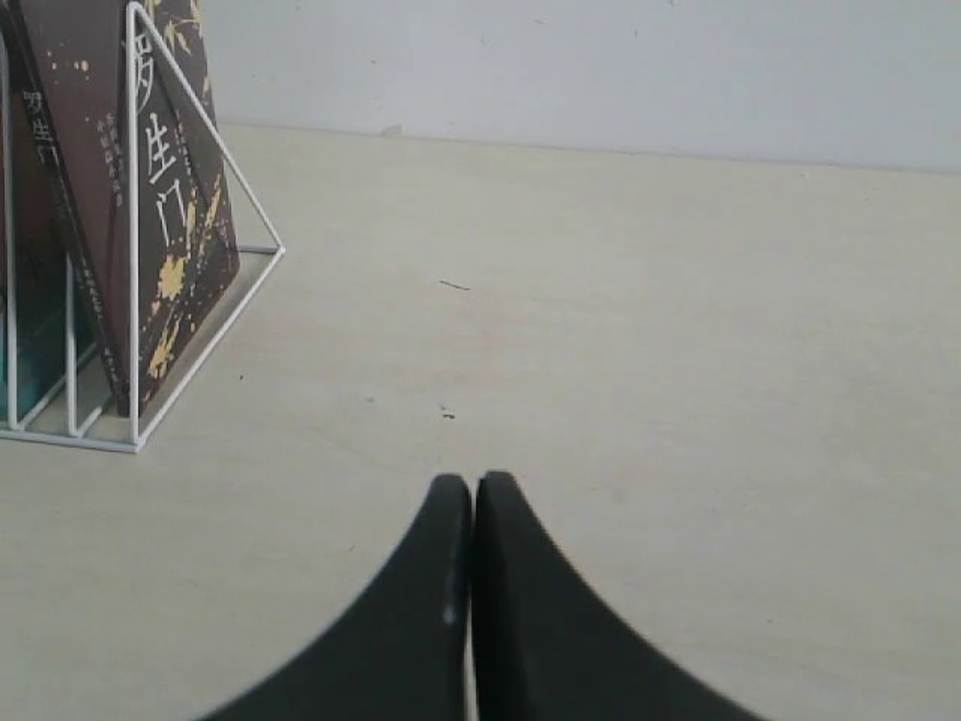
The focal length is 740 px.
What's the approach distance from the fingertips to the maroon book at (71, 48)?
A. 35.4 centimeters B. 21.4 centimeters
B. 21.4 centimeters
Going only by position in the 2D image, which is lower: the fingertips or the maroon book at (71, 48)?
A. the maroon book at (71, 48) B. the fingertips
B. the fingertips
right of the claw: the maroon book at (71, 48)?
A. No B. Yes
A. No
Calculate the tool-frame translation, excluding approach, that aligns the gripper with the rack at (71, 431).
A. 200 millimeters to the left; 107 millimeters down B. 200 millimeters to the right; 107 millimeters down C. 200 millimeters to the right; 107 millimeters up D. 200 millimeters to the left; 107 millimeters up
A. 200 millimeters to the left; 107 millimeters down
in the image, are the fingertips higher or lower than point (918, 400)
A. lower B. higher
A. lower
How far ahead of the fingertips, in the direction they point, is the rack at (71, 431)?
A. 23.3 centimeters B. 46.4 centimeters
A. 23.3 centimeters
